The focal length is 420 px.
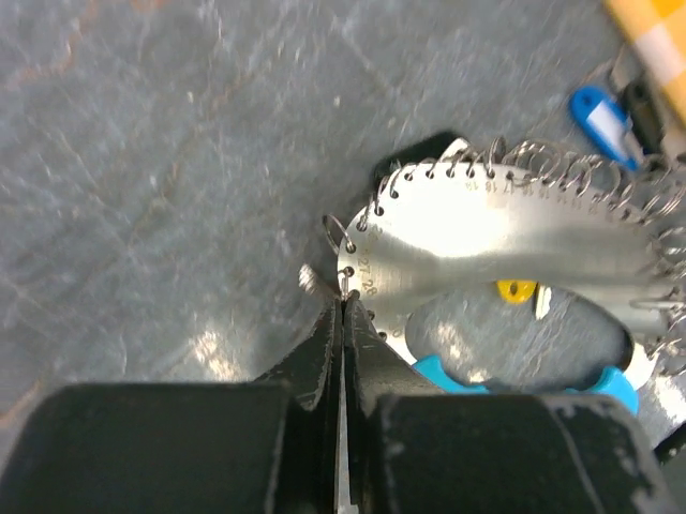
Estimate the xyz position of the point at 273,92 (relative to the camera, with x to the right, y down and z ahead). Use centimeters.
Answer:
(-3.3, -7.2, 18.3)

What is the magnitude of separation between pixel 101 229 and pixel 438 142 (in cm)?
14.9

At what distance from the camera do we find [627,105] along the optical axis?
20.3 centimetres

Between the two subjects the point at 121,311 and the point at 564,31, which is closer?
the point at 121,311

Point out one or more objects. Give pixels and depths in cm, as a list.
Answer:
- blue key [600, 112]: 20.2 cm

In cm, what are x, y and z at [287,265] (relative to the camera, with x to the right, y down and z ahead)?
(-2.6, 0.3, 17.9)

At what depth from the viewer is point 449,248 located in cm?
18.0

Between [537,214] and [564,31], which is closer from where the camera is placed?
[537,214]

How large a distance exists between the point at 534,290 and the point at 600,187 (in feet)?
0.204

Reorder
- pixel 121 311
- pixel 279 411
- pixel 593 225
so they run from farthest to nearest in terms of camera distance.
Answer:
pixel 593 225 > pixel 121 311 > pixel 279 411

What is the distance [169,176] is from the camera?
174 millimetres

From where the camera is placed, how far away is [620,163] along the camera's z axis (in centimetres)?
20.4

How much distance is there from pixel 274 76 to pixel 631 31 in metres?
0.176

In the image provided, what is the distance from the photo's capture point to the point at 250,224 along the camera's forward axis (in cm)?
17.8

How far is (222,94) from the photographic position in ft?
0.588

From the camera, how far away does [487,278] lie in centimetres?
18.4

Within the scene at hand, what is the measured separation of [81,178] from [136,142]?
0.026 metres

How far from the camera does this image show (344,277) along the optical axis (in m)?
0.175
